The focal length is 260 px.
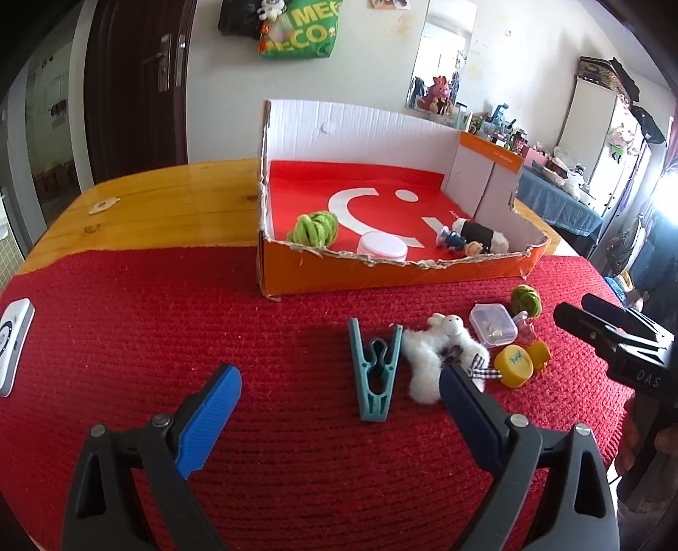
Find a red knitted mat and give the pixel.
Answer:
[170,339]

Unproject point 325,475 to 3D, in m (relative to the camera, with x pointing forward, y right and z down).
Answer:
(0.098, -0.007, 0.083)

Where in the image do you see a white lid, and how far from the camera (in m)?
[382,248], 0.190 m

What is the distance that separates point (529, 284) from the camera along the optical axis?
232mm

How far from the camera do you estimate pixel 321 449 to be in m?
0.107

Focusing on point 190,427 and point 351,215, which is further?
point 351,215

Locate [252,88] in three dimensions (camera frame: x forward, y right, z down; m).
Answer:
(0.913, -0.423, -0.996)

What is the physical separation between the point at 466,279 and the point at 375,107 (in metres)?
1.303

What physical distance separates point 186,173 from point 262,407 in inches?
15.06

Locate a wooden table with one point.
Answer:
[170, 199]

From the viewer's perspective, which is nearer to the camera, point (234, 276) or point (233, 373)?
point (233, 373)

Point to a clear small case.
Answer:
(494, 324)

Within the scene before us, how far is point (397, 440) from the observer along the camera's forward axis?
114mm

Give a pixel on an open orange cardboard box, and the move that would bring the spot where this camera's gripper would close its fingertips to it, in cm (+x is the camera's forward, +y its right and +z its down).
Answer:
(382, 276), offset (3.6, 2.8, -4.6)

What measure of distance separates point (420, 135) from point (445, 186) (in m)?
0.094

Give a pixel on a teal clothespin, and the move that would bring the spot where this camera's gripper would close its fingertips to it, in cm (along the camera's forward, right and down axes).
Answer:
[373,373], offset (0.4, 1.8, 0.8)

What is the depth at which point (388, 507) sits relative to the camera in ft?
0.291

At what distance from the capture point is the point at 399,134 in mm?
297

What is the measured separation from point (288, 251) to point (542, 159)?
1724 mm

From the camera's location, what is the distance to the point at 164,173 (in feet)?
1.066

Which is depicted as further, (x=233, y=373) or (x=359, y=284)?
(x=359, y=284)

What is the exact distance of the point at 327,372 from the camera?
0.137m

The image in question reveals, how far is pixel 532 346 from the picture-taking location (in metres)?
0.154
